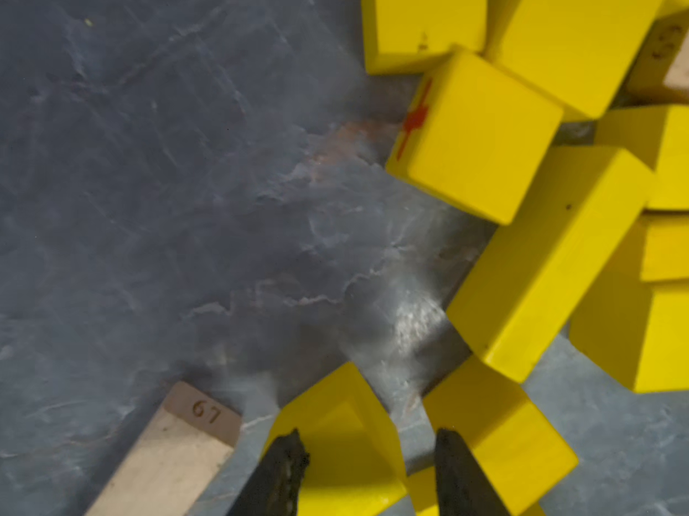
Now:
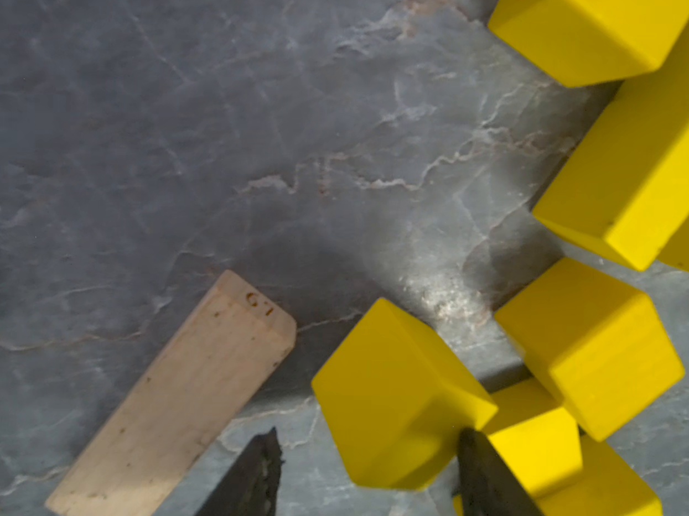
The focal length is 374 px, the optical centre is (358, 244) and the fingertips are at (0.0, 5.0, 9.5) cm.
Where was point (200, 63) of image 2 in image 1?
[142, 222]
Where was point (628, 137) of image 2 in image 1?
[507, 263]
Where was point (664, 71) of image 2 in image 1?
[521, 219]
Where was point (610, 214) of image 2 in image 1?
[486, 338]
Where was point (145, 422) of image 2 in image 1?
out of view
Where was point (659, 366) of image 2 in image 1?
[555, 456]
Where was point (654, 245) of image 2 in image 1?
[528, 361]
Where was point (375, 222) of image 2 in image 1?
[305, 331]
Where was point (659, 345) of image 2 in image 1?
[551, 440]
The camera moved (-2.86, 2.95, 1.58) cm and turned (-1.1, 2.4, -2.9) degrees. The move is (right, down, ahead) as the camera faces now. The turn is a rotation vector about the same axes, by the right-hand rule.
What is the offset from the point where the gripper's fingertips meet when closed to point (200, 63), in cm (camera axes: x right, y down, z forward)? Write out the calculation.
In image 1: (142, 222)
Lens distortion: small
Corrected for the turn = (142, 222) rotated by (1.1, -2.4, 2.9) degrees = (122, 203)
Parallax in y = 203 − 63 = 140 px
Pixels from centre = 203 − 244 = -41 px
Depth = (focal length × move down − pixels from centre × move ahead) ÷ parallax = (374 × 2.95 − (-41) × 1.58) ÷ 140 = (1103.3 − (-64.78)) ÷ 140 = 1168.08 ÷ 140 = 8.3 cm
Right of the camera ≈ -3.5 cm
Down from the camera ≈ -3.8 cm
Offset = (right, down, depth) − fingertips = (-3.5, -3.8, 8.3) − (0.0, 5.0, 9.5) = (-3.5, -8.8, -1.2) cm
Would closing now pinch that exact spot? no
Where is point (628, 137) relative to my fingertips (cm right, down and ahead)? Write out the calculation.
In image 1: (507, 263)
Lens distortion: small
Corrected for the turn = (507, 263) rotated by (1.1, -2.4, 2.9) degrees = (488, 263)
Parallax in x = 488 − 628 = -140 px
Pixels from centre = 488 − 358 = 130 px
Depth = (focal length × move right − pixels from centre × move ahead) ÷ parallax = (374 × (-2.86) − 130 × 1.58) ÷ (-140) = (-1069.64 − 205.4) ÷ (-140) = -1275.04 ÷ (-140) = 9.1 cm
Right of the camera ≈ 6.6 cm
Down from the camera ≈ -2.4 cm
Offset = (right, down, depth) − fingertips = (6.6, -2.4, 9.1) − (0.0, 5.0, 9.5) = (6.6, -7.4, -0.4) cm
Would closing now pinch that exact spot? no
